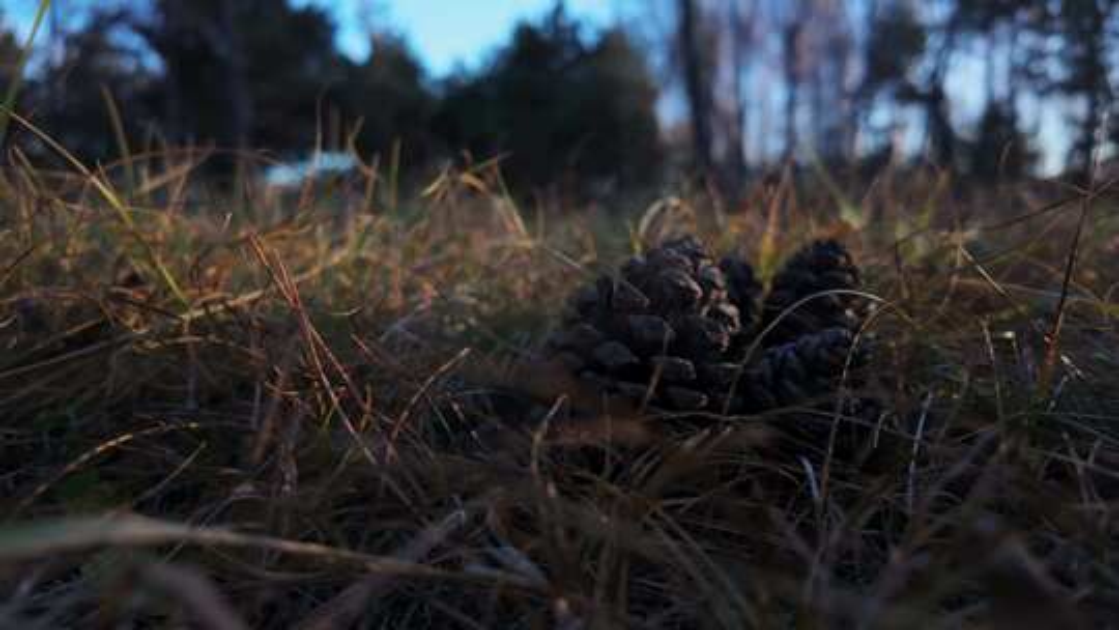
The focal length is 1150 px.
From where the picture was taken, the pine cone at <655, 328> is about 275 mm away.
The pine cone at <655, 328> is roughly 50 mm across.
